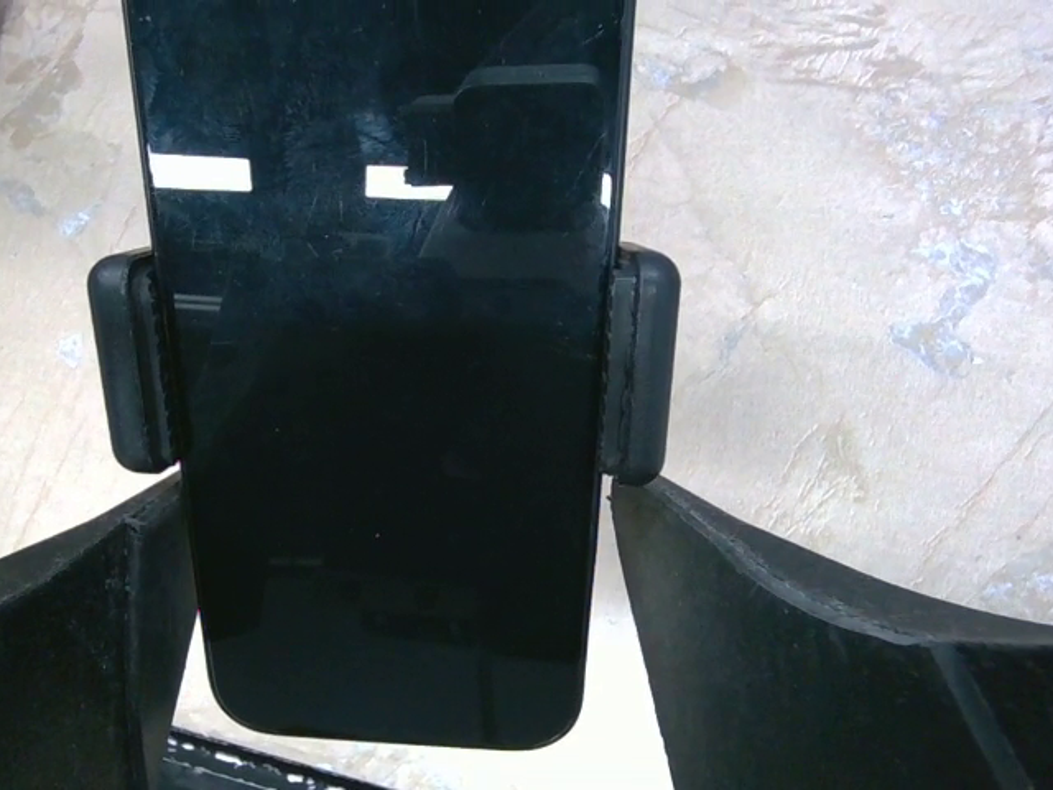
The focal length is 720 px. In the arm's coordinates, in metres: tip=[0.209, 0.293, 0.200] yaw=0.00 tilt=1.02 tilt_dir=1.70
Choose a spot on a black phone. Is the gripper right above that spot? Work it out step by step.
Black phone: pixel (380, 139)
Spot straight below the gripper: (413, 479)
Gap right in the picture ~ 0.009 m (measured parallel to the ground, though from here the point appears left of the landing spot)
Gap up in the picture ~ 0.047 m
Picture right, in the arm's axes = (cos(yaw), sin(yaw)) = (cos(0.00), sin(0.00)) = (1.000, 0.000)
Picture up, in the arm's axes = (-sin(yaw), cos(yaw)) = (0.000, 1.000)
Move = gap right * picture right + gap up * picture up = 0.009 * (1.000, 0.000) + 0.047 * (0.000, 1.000) = (0.009, 0.047) m
New position = tip + move = (0.209, 0.293) + (0.009, 0.047) = (0.218, 0.340) m
Length of the move = sqrt(0.009**2 + 0.047**2) = 0.048 m
Lined up (within 0.02 m)? 0.048 >= 0.02, so no
